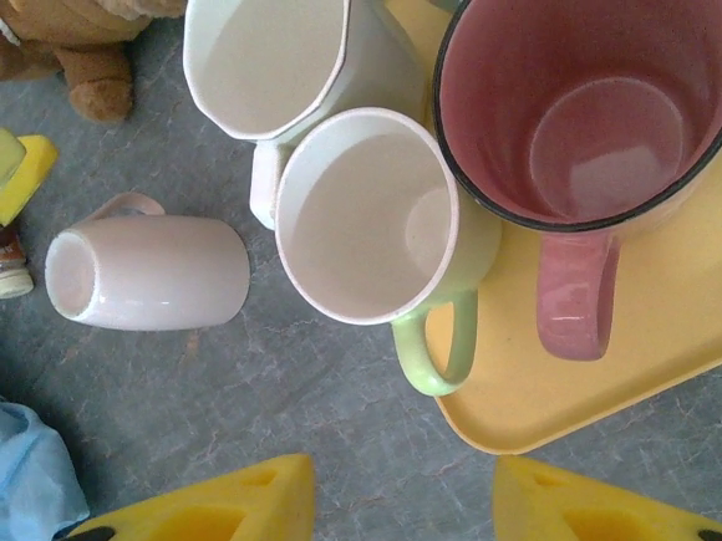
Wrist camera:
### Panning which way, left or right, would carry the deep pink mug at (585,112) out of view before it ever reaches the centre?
left

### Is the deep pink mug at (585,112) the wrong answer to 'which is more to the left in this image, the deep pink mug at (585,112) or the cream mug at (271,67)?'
yes

